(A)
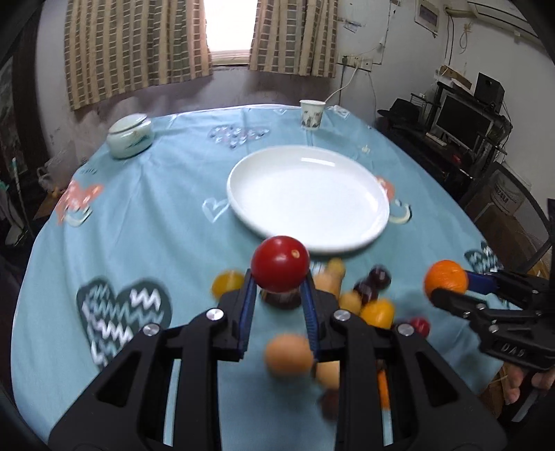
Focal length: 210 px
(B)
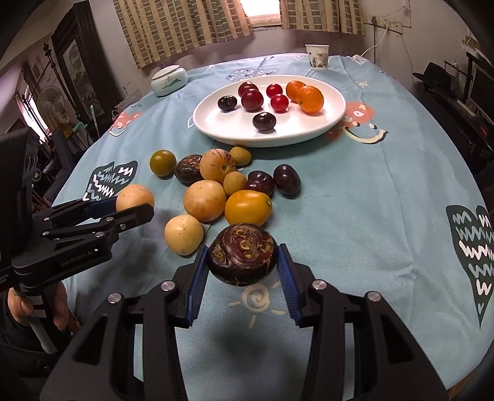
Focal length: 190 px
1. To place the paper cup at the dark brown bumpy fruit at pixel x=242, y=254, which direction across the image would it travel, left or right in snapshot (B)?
left
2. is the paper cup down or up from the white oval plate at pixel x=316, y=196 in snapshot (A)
up
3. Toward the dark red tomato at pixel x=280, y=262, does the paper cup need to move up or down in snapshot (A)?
down
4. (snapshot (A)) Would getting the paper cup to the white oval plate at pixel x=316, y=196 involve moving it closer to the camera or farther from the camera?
closer
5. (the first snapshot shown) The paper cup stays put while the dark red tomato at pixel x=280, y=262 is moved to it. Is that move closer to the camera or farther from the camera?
farther
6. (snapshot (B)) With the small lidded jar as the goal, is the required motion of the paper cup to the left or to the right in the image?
left
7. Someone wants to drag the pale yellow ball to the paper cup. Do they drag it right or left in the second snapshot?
right
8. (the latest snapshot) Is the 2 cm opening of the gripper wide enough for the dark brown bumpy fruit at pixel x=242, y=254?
No.
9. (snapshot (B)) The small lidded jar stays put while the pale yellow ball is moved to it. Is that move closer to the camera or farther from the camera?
farther
